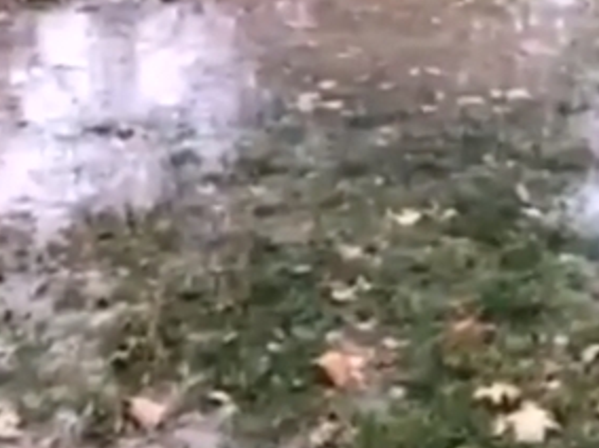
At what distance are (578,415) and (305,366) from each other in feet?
2.23

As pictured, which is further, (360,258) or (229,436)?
(360,258)

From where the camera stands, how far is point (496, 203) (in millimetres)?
5777

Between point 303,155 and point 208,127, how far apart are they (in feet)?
1.65

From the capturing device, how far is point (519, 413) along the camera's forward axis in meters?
4.19

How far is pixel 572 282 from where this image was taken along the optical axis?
504 centimetres

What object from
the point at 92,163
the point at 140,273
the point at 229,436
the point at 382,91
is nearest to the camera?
the point at 229,436

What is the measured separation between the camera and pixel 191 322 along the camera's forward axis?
188 inches

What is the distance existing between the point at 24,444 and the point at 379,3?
221 inches

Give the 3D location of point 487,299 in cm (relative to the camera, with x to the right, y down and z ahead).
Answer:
(49, 20, 491)

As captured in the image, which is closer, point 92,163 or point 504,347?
point 504,347

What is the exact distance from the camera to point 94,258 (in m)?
5.26

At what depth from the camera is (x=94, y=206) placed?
5.75 metres

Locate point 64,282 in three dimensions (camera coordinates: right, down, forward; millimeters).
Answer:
(-626, 154, 5070)

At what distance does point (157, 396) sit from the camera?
4.33m

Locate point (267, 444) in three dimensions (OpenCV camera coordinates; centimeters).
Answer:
(-7, 47, 406)

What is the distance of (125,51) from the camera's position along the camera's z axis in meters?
8.07

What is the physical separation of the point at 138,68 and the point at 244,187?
187 centimetres

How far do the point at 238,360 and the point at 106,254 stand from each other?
90 centimetres

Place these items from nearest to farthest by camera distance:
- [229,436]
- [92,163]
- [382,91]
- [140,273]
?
[229,436], [140,273], [92,163], [382,91]

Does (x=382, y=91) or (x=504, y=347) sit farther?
(x=382, y=91)

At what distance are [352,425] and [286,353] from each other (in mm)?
472

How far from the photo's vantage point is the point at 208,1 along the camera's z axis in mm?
9342
